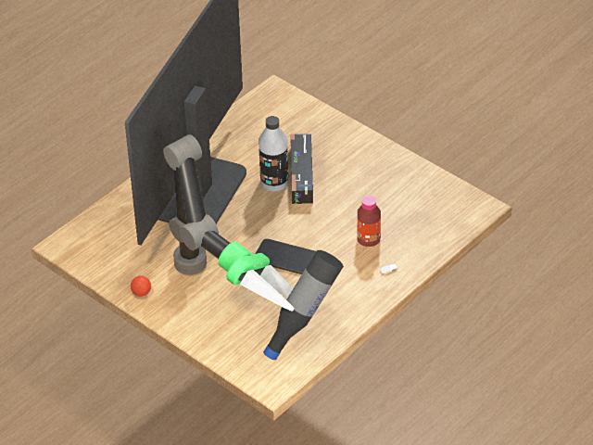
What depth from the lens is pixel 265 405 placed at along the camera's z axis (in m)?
3.76

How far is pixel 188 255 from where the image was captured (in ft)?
13.10

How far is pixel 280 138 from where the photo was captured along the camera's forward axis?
4.11m

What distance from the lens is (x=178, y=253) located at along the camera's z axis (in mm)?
4015

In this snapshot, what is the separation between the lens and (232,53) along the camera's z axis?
4.20 metres

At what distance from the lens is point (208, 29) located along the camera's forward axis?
402.5cm

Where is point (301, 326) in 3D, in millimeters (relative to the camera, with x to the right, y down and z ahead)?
(10, 200, 3709)

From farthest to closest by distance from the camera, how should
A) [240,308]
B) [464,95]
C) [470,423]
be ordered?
[464,95] → [470,423] → [240,308]

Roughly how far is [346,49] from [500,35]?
453mm

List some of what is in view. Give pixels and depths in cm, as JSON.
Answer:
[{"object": "monitor", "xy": [184, 110], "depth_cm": 401.0}]

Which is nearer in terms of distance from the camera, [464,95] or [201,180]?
[201,180]

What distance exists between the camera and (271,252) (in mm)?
4050

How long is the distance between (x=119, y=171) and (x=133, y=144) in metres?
1.47

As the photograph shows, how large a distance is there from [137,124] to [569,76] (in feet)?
6.71

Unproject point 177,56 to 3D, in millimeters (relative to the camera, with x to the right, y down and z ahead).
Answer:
(-240, -335, 3893)

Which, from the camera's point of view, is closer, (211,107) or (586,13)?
(211,107)

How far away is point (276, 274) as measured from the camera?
377.2 cm

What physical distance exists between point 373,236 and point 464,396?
0.74 metres
